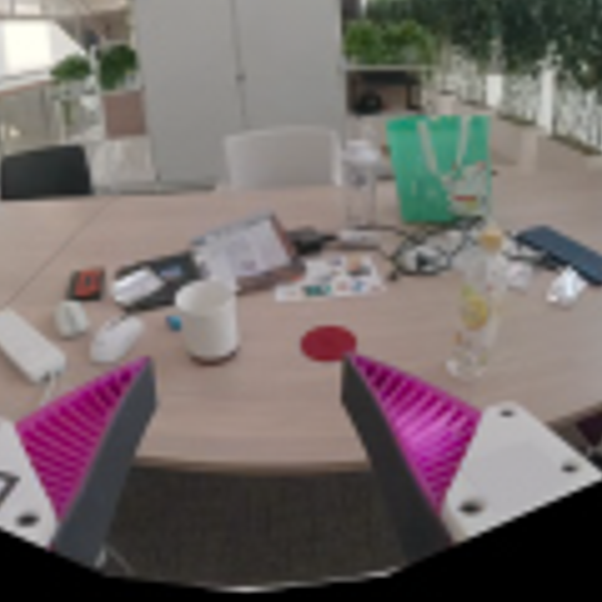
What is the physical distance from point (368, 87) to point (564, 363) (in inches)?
133.16

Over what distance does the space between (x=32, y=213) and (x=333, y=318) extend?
3.756 ft

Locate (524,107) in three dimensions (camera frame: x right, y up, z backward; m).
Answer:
(2.235, 1.696, -3.559)

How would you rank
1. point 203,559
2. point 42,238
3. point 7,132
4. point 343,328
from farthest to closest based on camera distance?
point 7,132
point 203,559
point 42,238
point 343,328

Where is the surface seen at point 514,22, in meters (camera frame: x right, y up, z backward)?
(2.080, 2.356, -3.077)

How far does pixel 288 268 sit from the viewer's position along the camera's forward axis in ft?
2.892

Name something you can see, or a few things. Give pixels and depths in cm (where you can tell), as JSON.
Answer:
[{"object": "green bag", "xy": [433, 163], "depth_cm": 97.6}, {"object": "red coaster", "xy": [323, 348], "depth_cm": 69.9}, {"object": "white mug", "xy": [208, 318], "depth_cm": 62.3}, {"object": "glass-like vessel", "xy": [474, 288]}]

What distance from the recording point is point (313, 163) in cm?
140.7

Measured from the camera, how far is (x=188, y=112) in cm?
306.0

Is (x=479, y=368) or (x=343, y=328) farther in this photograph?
(x=343, y=328)

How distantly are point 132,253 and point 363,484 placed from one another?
127.6 cm

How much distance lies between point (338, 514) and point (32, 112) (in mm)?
5577

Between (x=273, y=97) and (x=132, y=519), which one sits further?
(x=273, y=97)

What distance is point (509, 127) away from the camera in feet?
10.986

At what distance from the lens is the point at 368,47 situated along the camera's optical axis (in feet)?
9.574

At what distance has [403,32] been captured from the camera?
2.889m

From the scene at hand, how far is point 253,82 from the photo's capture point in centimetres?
297.2

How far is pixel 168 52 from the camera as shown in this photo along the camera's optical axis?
2.788m
